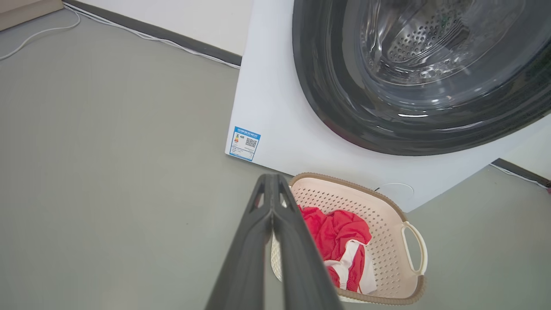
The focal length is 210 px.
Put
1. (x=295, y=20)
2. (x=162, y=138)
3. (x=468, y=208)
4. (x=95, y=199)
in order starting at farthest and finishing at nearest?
(x=468, y=208), (x=162, y=138), (x=95, y=199), (x=295, y=20)

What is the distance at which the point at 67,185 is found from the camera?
1.500 feet

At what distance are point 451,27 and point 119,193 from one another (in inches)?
30.19

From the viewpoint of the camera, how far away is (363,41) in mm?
380

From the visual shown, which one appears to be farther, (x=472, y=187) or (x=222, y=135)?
(x=472, y=187)

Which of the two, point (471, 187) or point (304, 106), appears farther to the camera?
point (471, 187)

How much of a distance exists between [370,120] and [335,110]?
0.269ft

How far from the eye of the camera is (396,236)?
0.501 metres

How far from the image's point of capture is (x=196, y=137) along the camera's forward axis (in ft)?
2.175

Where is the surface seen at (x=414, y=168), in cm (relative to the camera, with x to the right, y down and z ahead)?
(36.6, 1.0, 54.8)

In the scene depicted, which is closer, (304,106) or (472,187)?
(304,106)

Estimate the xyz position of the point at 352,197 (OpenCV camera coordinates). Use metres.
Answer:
(0.201, 0.087, 0.547)

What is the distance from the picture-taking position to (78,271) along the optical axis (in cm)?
38.0

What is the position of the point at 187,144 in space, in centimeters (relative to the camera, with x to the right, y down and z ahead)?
(-26.4, -6.1, 63.7)

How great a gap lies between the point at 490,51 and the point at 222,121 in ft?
2.309

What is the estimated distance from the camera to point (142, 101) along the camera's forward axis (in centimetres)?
68.0

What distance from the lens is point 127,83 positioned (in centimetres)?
70.6

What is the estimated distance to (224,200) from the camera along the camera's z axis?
1.859 feet

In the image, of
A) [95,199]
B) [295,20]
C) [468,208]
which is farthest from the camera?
[468,208]

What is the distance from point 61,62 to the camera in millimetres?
662

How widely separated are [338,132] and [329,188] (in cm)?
15.1

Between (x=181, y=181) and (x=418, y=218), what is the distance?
0.837 metres

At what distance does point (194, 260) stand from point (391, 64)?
575 mm
